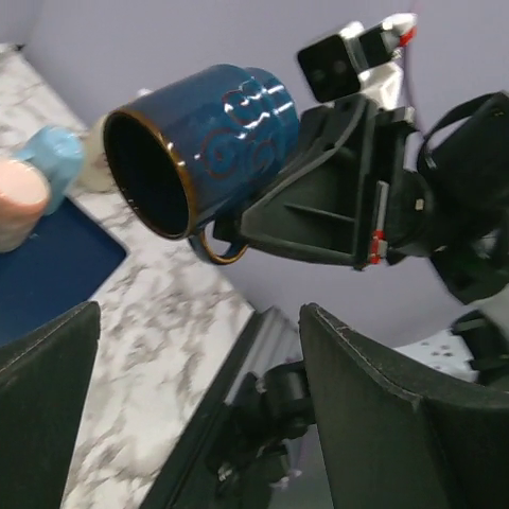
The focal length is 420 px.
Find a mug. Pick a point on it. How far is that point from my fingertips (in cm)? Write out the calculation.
Where the fingertips would meet: at (198, 312), depth ≈ 14.9 cm
Mug: at (197, 143), depth ≈ 16.7 cm
Forward = object depth - fingertip depth = 16.7 - 14.9 = 1.8 cm
Right of the fingertips ≈ -0.1 cm
Down from the fingertips ≈ -6.5 cm
Distance = √(forward² + right² + down²) = √(1.8² + (-0.1)² + (-6.5)²) = 6.7 cm
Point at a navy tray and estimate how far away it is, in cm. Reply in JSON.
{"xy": [33, 283], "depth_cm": 52.8}
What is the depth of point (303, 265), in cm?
82.5
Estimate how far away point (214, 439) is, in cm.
57.7
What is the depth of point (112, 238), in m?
0.667
